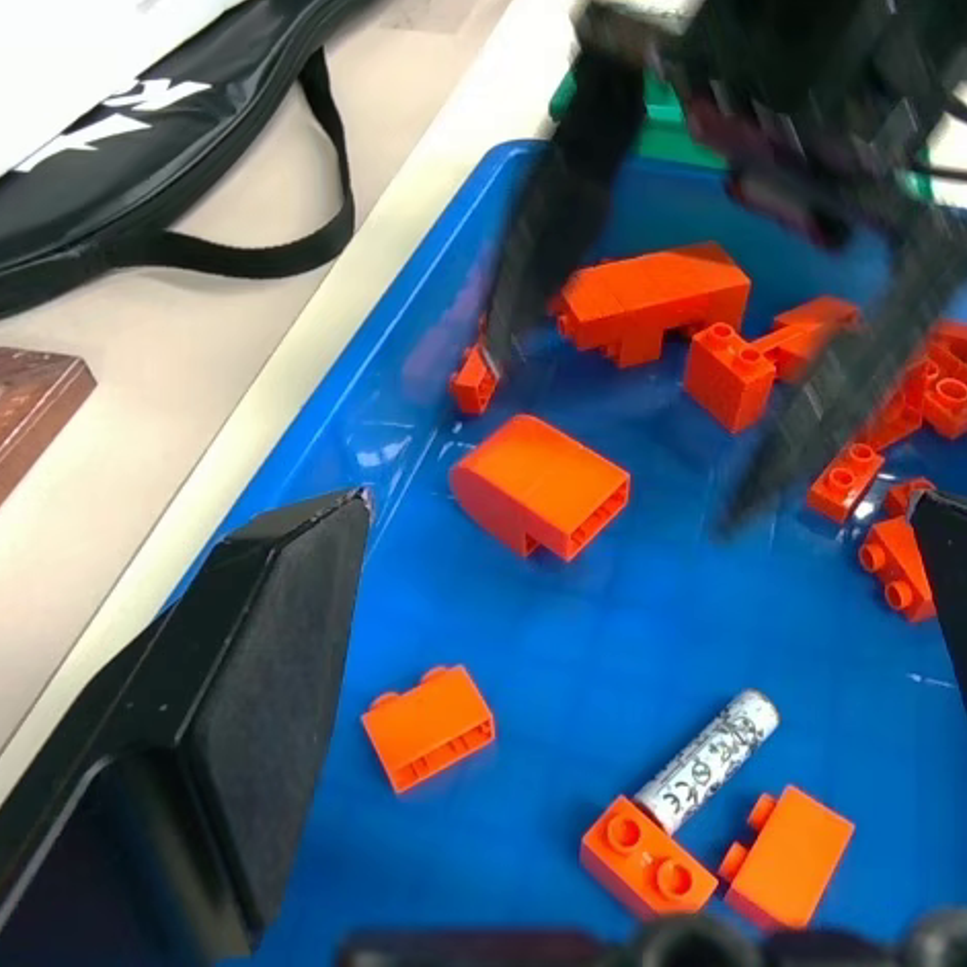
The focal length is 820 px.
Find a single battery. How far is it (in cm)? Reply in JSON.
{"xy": [707, 754], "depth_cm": 20.0}
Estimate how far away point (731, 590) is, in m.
0.25
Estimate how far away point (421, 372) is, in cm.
27.4
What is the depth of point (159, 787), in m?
0.06
